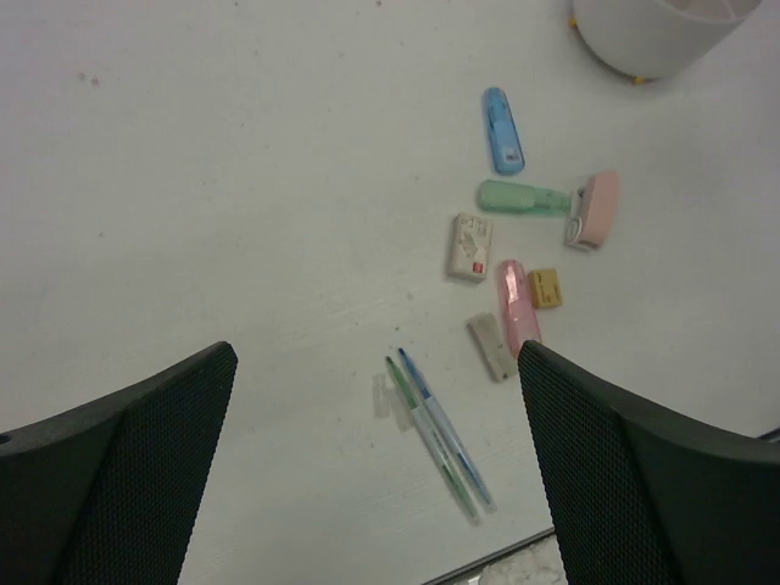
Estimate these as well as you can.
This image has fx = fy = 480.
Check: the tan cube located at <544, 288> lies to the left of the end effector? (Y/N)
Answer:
N
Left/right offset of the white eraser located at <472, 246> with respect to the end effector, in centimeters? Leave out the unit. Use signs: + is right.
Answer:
7.2
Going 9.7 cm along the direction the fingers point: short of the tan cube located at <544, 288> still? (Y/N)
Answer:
Y
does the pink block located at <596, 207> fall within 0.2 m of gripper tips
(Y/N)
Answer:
N
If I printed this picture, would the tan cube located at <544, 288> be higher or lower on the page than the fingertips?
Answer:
higher
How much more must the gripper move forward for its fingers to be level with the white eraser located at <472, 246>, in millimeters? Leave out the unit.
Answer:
212
